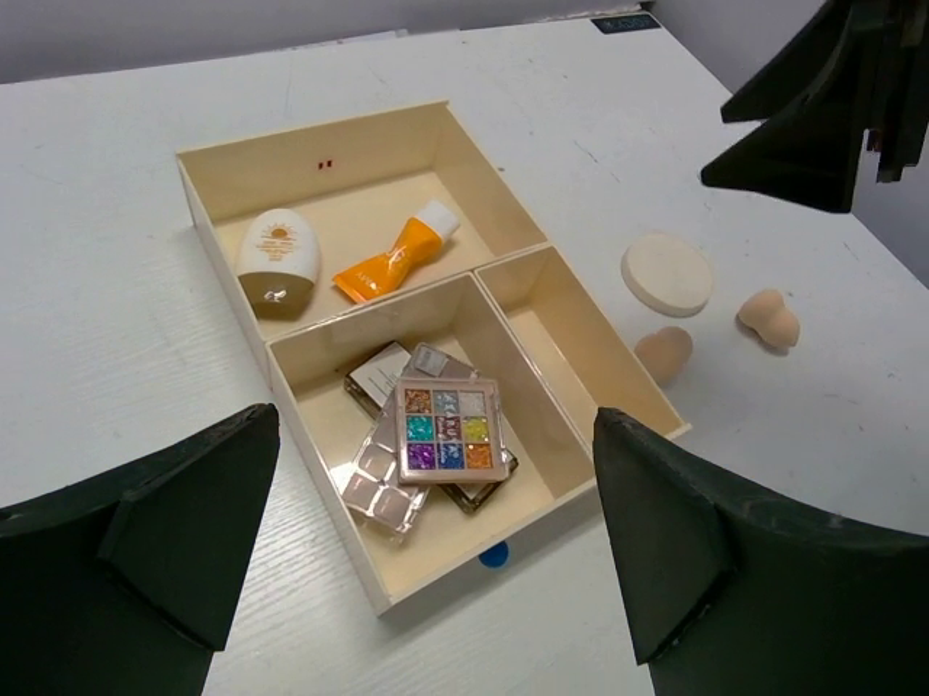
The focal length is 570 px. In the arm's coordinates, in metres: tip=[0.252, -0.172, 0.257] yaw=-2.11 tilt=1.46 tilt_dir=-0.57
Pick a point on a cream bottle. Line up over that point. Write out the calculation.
Cream bottle: at (279, 253)
Spot straight below the gripper: (362, 568)
Gap right in the image ≈ -0.081 m
Gap up in the image ≈ 0.224 m
Image right, in the arm's axes = (cos(yaw), sin(yaw)) = (cos(-2.11), sin(-2.11)) = (-0.513, -0.858)
Image up, in the arm's axes = (-sin(yaw), cos(yaw)) = (0.858, -0.513)
Move = gap right * image right + gap up * image up = -0.081 * (-0.513, -0.858) + 0.224 * (0.858, -0.513) = (0.234, -0.045) m
Target = tip + move = (0.252, -0.172) + (0.234, -0.045) = (0.486, -0.217) m
Distance to move = sqrt(0.234^2 + (-0.045)^2) = 0.238 m
Lined up before moving (within 0.02 m)? 0.238 >= 0.02, so no
